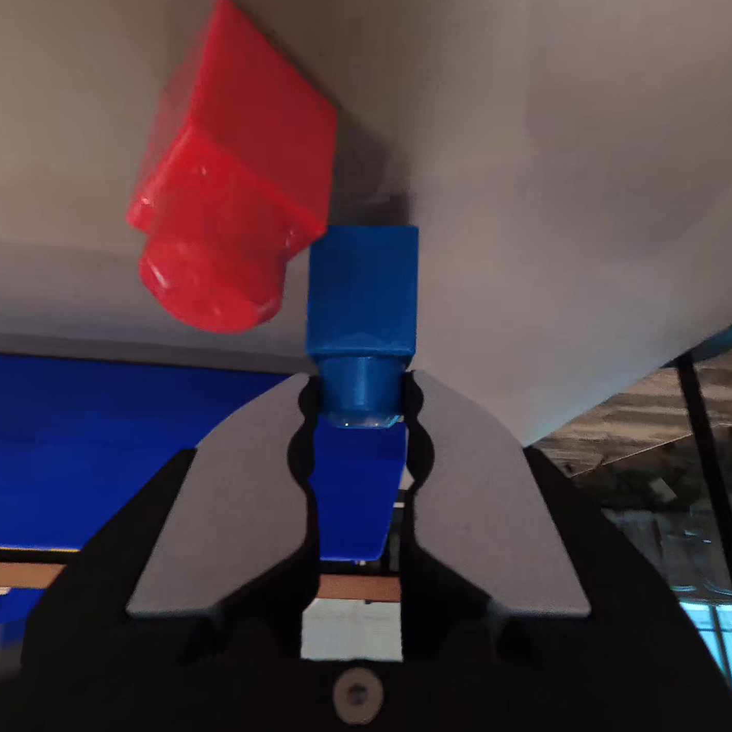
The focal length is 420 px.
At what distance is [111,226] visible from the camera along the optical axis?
14.7cm

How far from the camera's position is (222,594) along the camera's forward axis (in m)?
0.060

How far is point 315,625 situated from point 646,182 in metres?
4.424

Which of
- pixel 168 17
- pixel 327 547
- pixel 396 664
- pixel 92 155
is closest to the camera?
pixel 396 664

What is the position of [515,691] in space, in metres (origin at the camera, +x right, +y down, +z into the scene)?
(0.018, 0.039, 0.045)

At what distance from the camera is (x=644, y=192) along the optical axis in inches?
4.99

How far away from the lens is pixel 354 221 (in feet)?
0.464

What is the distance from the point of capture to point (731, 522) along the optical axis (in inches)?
45.01

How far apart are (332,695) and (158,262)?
73 millimetres

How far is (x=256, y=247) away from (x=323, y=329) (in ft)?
0.129

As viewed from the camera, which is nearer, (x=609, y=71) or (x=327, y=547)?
(x=609, y=71)

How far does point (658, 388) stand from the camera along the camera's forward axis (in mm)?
2008

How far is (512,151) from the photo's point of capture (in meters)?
0.117

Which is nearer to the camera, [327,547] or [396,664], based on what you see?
[396,664]

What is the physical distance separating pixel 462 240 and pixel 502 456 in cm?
8.5

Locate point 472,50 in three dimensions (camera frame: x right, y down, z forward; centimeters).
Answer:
(2.3, -6.7, 9.7)

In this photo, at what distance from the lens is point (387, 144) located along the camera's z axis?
11.7 cm
